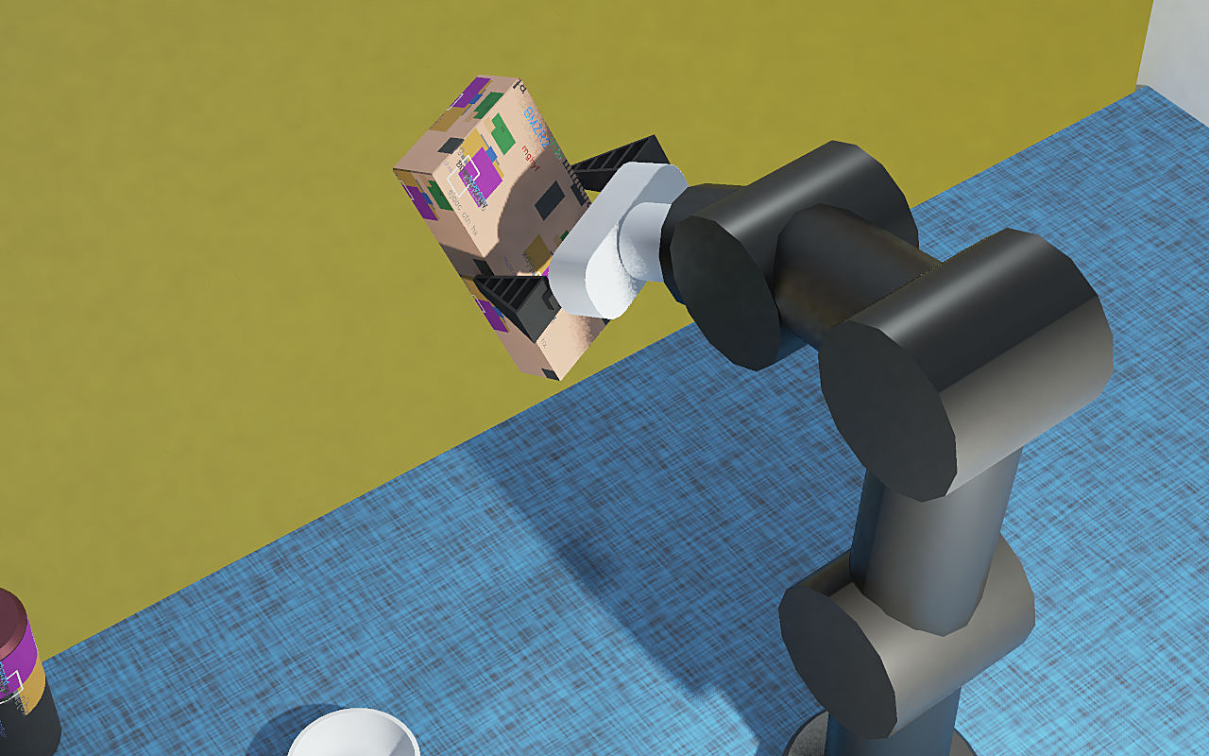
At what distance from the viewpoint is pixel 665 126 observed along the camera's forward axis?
2942 mm

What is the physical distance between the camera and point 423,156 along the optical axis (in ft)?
4.409

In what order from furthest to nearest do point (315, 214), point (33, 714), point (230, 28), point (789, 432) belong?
point (230, 28) → point (315, 214) → point (789, 432) → point (33, 714)

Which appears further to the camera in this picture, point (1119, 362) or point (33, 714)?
point (1119, 362)

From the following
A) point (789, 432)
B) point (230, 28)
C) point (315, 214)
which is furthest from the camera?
point (230, 28)

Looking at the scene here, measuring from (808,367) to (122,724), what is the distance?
559 mm

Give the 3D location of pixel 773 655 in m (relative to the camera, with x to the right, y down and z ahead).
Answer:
(0.111, 0.182, 1.459)

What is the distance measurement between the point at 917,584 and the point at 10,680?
0.552 m

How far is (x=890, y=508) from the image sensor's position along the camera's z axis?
112.4cm

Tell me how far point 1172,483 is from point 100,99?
6.048ft

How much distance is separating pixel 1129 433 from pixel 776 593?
29.8 centimetres

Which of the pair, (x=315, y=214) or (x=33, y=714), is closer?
(x=33, y=714)

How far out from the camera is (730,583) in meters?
1.501

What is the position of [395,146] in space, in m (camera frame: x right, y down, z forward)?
(-0.274, -0.303, 2.916)

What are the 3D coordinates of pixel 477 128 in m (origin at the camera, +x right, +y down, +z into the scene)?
(-0.077, -0.150, 1.344)

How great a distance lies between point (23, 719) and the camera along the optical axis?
135.8cm

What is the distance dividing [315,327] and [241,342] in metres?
0.090

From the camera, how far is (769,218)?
1217 mm

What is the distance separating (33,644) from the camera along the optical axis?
1.348 meters

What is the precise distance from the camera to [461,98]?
1.375 m

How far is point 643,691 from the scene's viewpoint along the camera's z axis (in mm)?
1439

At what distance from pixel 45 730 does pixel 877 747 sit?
20.37 inches

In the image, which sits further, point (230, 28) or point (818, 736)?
point (230, 28)
